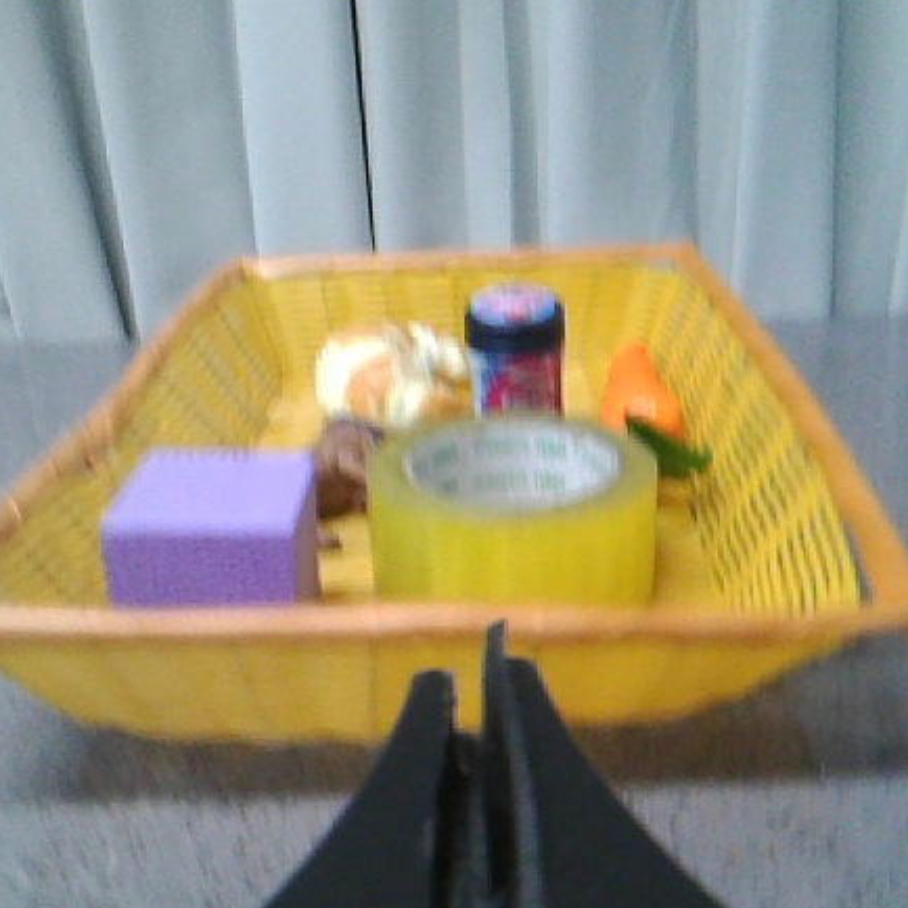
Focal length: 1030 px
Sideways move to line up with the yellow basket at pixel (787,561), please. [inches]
Roughly 4 inches to the right for the yellow basket at pixel (787,561).
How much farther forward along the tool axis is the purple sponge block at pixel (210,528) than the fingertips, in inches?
8 inches in the pointing direction.
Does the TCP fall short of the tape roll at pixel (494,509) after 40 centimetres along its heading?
No.
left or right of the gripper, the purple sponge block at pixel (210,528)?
Left.
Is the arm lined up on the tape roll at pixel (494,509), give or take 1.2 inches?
No.
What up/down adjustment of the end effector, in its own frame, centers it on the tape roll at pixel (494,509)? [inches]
The up/down offset of the tape roll at pixel (494,509) from the tool axis, in the end effector's frame, is 3 inches down.
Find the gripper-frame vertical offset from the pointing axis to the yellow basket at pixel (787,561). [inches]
The gripper's vertical error to the yellow basket at pixel (787,561), expressed in its own frame, is 3 inches down.
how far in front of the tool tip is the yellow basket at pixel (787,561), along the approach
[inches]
Still 9 inches.
